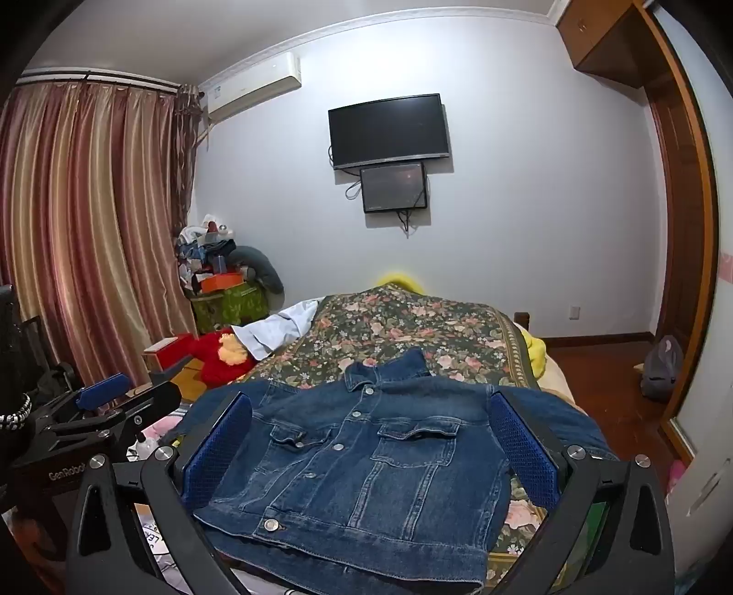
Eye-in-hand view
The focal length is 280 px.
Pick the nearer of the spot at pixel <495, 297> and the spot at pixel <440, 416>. the spot at pixel <440, 416>
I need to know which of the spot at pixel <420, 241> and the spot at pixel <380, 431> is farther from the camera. the spot at pixel <420, 241>
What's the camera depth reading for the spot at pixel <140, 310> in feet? around 4.9 feet
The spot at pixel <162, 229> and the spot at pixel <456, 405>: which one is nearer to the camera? the spot at pixel <456, 405>
